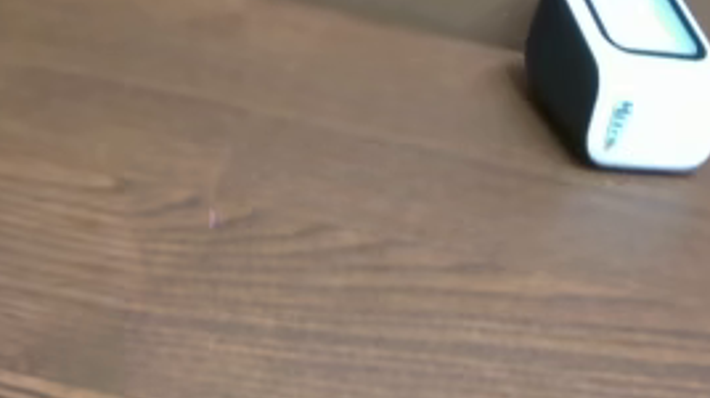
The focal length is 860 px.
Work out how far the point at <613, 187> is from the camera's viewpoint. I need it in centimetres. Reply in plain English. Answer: Around 50.3 cm.
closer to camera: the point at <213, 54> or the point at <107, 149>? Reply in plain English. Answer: Closer: the point at <107, 149>
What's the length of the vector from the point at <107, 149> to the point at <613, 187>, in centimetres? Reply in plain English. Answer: Close to 28.3 cm.
